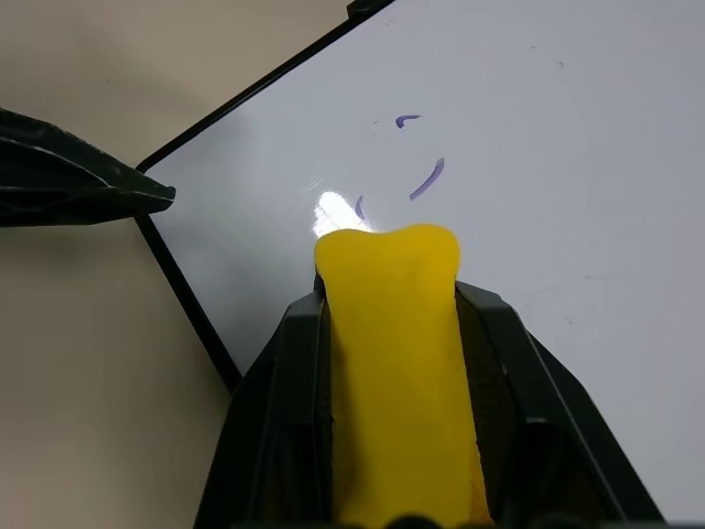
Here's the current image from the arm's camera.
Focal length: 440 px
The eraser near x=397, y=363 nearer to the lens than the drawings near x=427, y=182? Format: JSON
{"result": true}
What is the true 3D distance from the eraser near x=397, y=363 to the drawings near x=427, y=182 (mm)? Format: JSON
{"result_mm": 60}
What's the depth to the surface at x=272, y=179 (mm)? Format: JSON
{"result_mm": 128}
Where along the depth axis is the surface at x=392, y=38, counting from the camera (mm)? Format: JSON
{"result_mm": 145}
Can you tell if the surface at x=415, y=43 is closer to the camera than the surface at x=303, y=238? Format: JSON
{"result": false}
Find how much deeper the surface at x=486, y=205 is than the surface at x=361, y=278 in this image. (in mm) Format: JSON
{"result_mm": 27}
